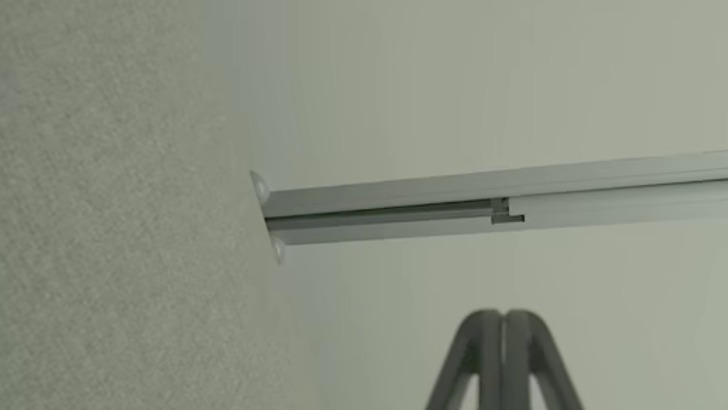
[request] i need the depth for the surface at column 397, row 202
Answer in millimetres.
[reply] about 748 mm
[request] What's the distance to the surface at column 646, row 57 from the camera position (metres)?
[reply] about 0.63 m
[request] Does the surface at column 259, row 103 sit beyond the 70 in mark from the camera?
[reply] no
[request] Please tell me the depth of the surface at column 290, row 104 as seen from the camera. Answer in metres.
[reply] about 0.73 m
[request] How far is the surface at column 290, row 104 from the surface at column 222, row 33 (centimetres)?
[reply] about 9 cm
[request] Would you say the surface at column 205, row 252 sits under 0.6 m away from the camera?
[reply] yes
